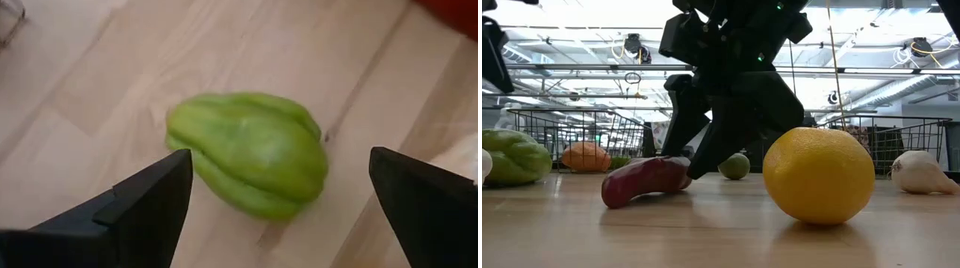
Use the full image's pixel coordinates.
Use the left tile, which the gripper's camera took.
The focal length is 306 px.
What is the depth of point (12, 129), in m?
0.226
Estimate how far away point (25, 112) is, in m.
0.228
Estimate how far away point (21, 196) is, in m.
0.216
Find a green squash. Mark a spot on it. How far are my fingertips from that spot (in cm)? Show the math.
Where the fingertips would meet: at (279, 164), depth ≈ 11.0 cm
Green squash: at (250, 154), depth ≈ 16.4 cm
Forward = object depth − fingertip depth = 16.4 − 11.0 = 5.4 cm
Right of the fingertips ≈ -1.0 cm
Down from the fingertips ≈ 0.4 cm
Total distance = √(forward² + right² + down²) = √(5.4² + (-1.0)² + 0.4²) = 5.5 cm
